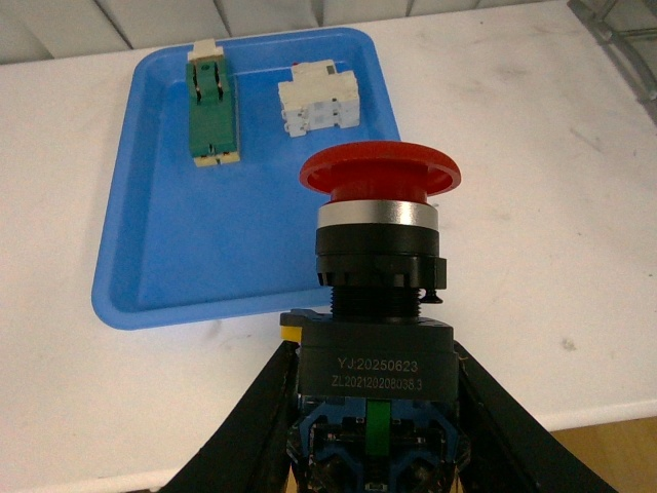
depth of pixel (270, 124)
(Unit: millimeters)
424mm
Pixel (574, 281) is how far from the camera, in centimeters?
32.9cm
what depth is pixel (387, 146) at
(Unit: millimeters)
79mm
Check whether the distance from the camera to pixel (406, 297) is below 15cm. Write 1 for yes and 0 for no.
1
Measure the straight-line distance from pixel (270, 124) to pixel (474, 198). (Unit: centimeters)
21.7cm
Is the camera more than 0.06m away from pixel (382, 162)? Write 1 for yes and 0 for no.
1
